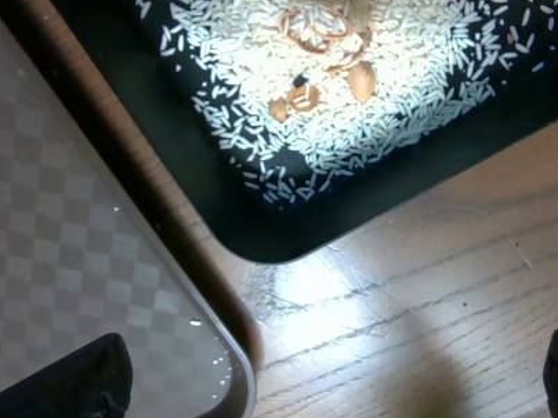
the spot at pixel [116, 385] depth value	98mm.
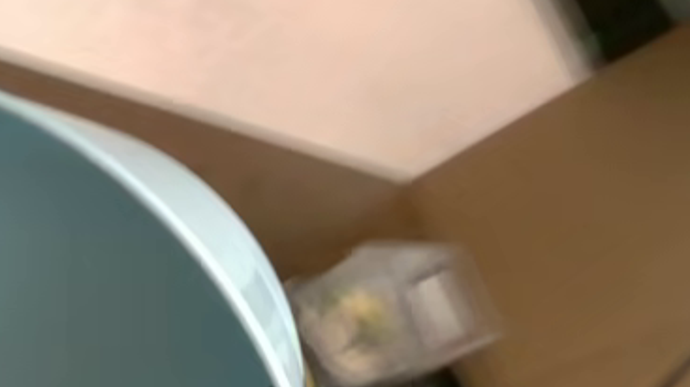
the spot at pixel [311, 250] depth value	765mm.
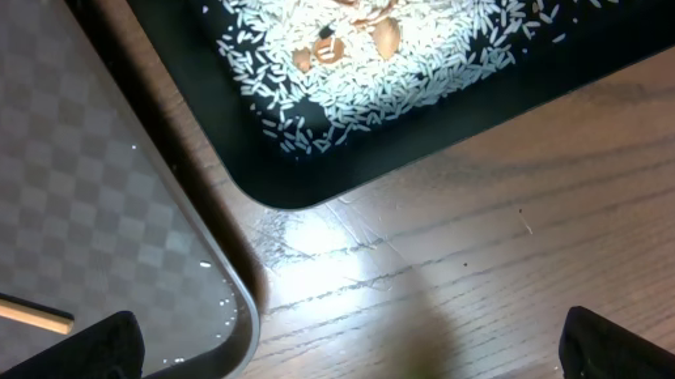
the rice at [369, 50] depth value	186mm.
